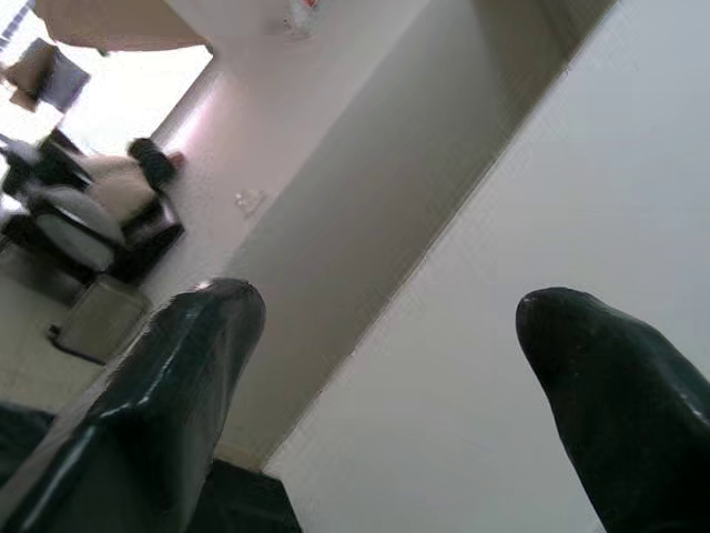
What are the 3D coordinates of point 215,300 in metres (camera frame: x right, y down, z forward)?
(-0.025, 0.007, 0.079)

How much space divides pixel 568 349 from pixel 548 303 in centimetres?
1.2

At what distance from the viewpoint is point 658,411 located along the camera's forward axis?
2.53 inches

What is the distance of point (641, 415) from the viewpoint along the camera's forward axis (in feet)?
0.219

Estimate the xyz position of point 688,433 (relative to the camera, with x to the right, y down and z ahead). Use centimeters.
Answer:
(4.5, 2.3, 6.1)

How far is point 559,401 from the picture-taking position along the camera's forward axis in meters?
0.089

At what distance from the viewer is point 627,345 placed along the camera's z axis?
0.073 m

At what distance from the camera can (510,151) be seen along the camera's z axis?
2.349 feet

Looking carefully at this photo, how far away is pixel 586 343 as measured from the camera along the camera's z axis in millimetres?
80

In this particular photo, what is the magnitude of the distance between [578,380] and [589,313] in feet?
0.040

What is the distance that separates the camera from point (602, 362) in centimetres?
7.6

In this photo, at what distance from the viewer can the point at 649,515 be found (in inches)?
2.59

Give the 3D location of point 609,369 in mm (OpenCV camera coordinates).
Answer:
(41, 18, 74)

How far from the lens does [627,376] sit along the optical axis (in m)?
0.070
